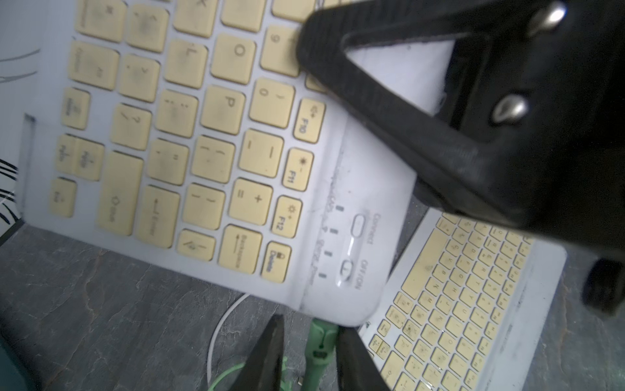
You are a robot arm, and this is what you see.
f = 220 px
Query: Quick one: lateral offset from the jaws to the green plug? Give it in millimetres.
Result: 3 mm right
